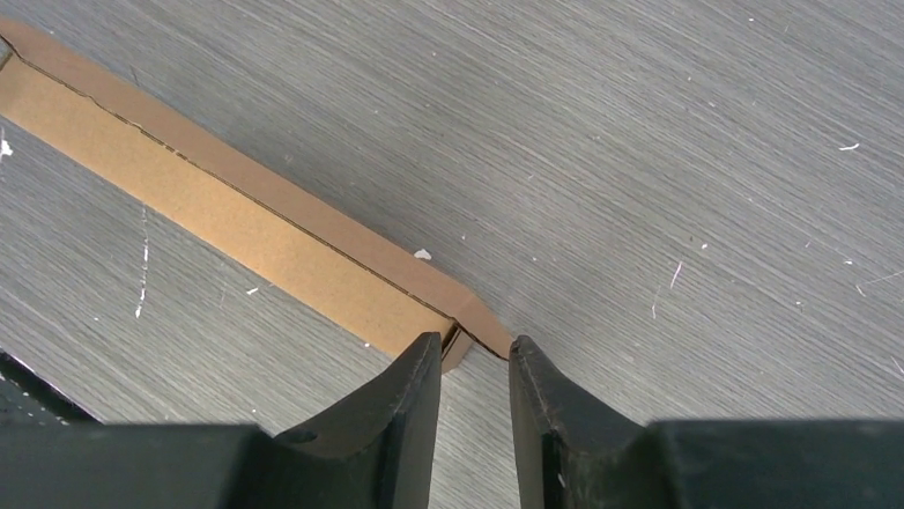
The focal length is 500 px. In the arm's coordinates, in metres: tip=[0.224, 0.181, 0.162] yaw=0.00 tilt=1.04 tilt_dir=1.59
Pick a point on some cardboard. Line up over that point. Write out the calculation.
Cardboard: pixel (346, 272)
Where the gripper would land: (483, 356)
Offset right in the image ≈ -0.042 m
Offset up in the image ≈ 0.024 m
Image right, in the arm's axes = (cos(yaw), sin(yaw)) = (cos(0.00), sin(0.00)) = (1.000, 0.000)
Image up, in the arm's axes = (-sin(yaw), cos(yaw)) = (0.000, 1.000)
Move = offset right · image right + offset up · image up = -0.042 · (1.000, 0.000) + 0.024 · (0.000, 1.000) = (-0.042, 0.024) m
Target = tip + move = (0.224, 0.181) + (-0.042, 0.024) = (0.182, 0.205) m
Length of the move = √((-0.042)² + 0.024²) = 0.048 m
Lined up before moving (within 0.02 m)? 0.048 ≥ 0.02, so no
